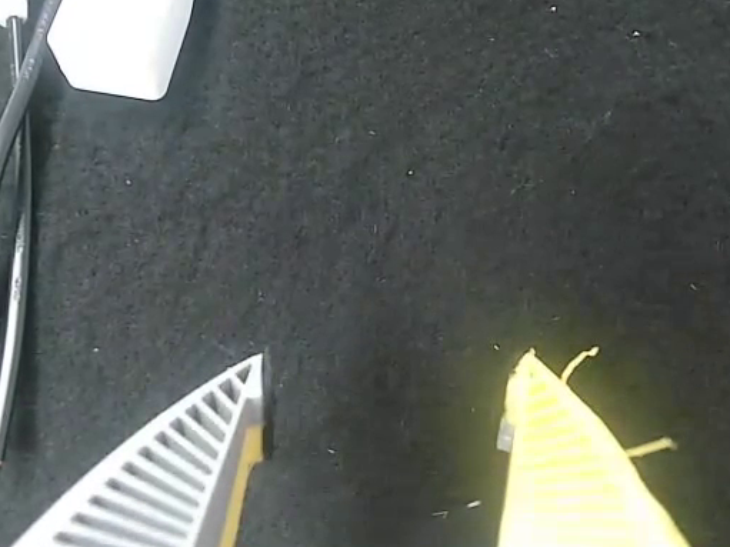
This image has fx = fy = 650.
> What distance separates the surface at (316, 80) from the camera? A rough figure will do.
21 cm.
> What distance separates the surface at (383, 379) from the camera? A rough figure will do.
18 cm.
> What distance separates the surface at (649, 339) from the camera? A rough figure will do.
19 cm.
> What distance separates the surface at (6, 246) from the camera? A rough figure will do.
19 cm.
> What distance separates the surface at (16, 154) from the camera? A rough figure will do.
20 cm.
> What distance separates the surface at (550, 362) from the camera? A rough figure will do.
18 cm.
